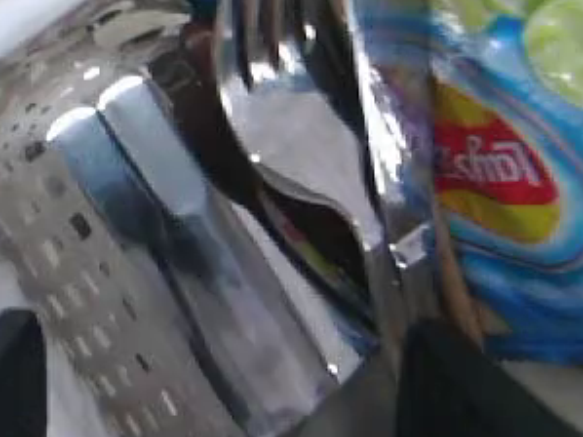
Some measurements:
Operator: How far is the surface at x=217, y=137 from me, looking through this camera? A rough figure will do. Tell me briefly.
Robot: Close to 172 mm.
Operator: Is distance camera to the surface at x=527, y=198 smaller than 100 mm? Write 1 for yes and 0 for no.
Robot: 0
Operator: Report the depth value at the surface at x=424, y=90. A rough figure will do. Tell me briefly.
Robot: Looks like 175 mm.
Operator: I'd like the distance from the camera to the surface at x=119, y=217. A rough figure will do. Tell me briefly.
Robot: Somewhere near 175 mm.
